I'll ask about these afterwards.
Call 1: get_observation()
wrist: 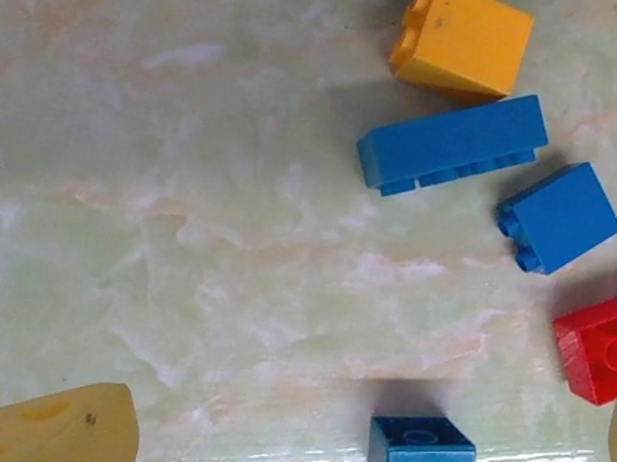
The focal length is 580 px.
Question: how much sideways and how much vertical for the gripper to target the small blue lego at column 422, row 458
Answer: You'd go 1.7 cm right and 10.4 cm down.

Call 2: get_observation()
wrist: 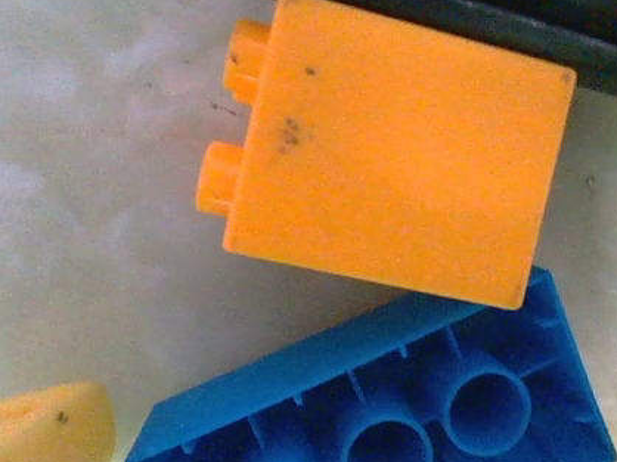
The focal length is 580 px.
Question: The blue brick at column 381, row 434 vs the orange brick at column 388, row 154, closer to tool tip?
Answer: The blue brick is nearer.

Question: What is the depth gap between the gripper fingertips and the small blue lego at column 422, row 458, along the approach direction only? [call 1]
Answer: Approximately 6.2 cm.

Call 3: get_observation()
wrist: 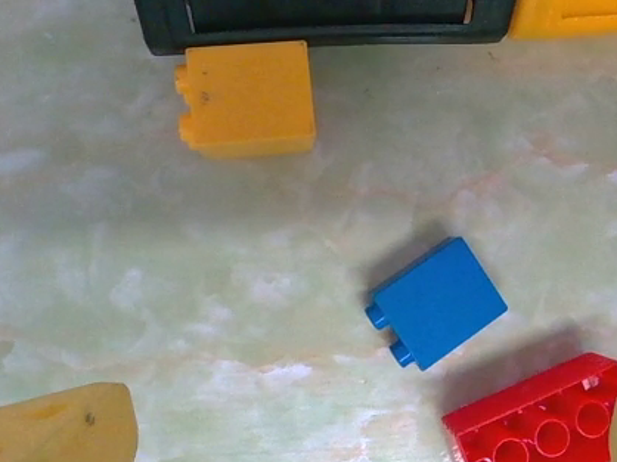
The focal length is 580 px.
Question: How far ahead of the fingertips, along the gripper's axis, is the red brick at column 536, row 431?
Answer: 6.5 cm more.

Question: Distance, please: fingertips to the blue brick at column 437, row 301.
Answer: It's 11.1 cm.

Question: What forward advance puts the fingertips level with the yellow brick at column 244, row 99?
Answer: 10.6 cm more.

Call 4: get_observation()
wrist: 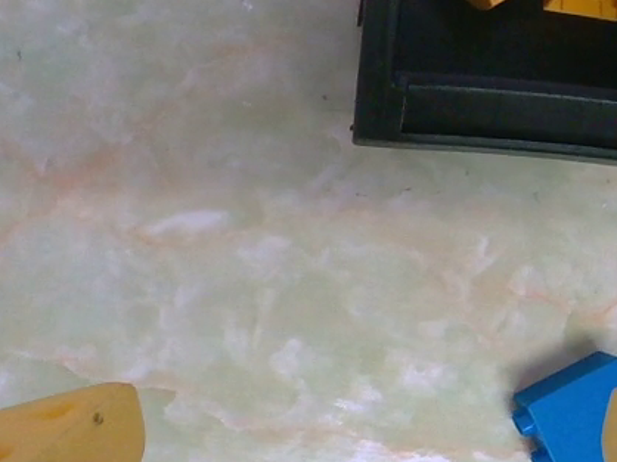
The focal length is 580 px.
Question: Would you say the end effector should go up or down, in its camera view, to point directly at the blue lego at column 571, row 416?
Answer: Shift down.

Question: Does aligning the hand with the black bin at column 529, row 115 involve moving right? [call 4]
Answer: Yes

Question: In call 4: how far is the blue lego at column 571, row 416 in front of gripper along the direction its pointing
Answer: 7.2 cm ahead.

